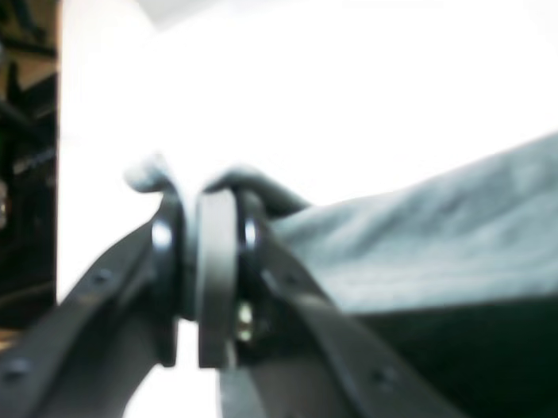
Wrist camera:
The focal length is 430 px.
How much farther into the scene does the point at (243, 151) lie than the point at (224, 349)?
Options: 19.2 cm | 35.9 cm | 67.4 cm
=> 35.9 cm
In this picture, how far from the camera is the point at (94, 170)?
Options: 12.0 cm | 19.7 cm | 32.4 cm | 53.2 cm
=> 53.2 cm
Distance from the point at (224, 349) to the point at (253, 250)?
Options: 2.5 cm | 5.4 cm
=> 2.5 cm
